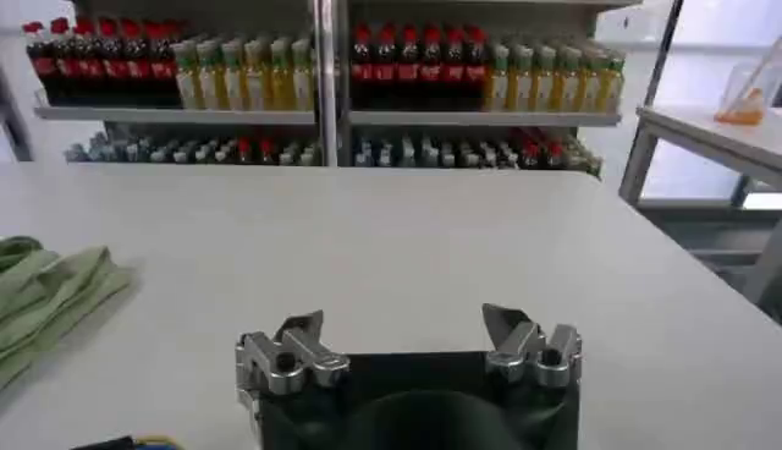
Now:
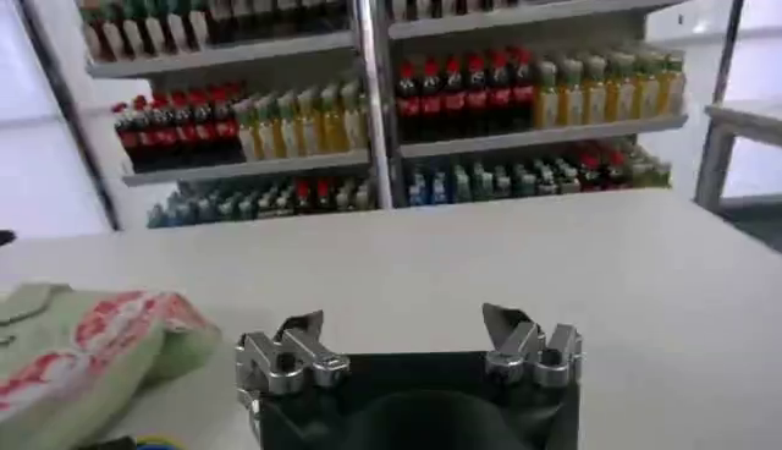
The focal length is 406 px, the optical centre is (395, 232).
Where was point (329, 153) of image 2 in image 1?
[275, 110]
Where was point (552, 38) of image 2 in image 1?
[509, 23]
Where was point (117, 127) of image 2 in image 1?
[30, 50]
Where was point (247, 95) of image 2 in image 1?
[188, 37]
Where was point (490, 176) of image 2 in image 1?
[436, 152]
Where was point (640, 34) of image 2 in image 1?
[589, 32]
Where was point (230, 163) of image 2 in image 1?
[165, 108]
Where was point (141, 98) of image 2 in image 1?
[62, 21]
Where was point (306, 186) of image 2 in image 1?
[248, 142]
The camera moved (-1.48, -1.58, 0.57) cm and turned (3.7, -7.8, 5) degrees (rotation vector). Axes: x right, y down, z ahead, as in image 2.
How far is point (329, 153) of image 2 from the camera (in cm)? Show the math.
In image 1: (275, 110)
Lens distortion: small
Without the rotation = (275, 110) rotated by (-3.7, 7.8, -5) degrees = (326, 149)
Shift in y = 149 − 153 = -4 px, too small to triangulate
Depth by eye ≈ 136.8 cm
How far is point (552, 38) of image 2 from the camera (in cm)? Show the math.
In image 1: (509, 23)
Lens distortion: small
Without the rotation = (509, 23) rotated by (-3.7, 7.8, -5) degrees = (548, 35)
Shift in x = 548 − 552 = -4 px, too small to triangulate
Depth by eye ≈ 146.5 cm
